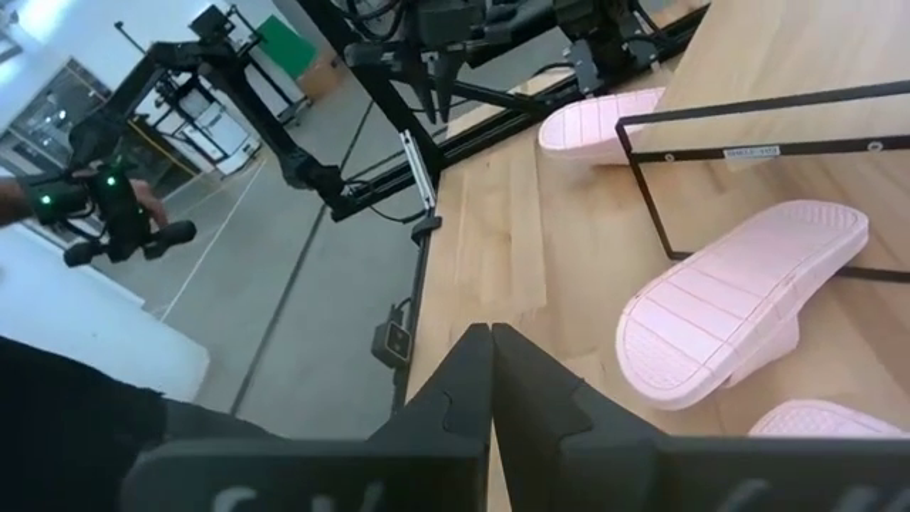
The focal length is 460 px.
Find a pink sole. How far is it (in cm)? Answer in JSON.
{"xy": [708, 326], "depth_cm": 36.1}
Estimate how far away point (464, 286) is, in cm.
65.9
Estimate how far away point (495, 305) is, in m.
0.599
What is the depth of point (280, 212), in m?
4.076
